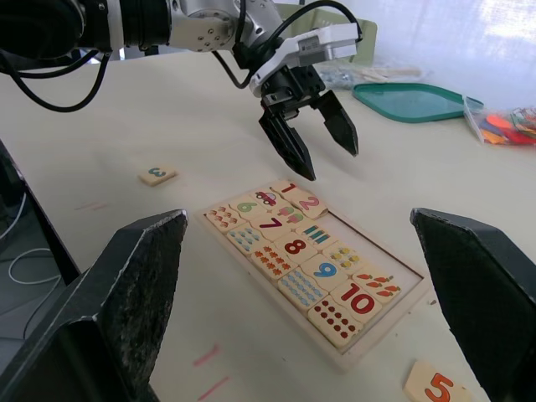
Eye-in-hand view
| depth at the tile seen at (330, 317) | 24.9 cm |
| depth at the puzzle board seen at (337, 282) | 27.7 cm |
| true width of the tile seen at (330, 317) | 3.5 cm |
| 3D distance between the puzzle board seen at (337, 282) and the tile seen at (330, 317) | 3.6 cm |
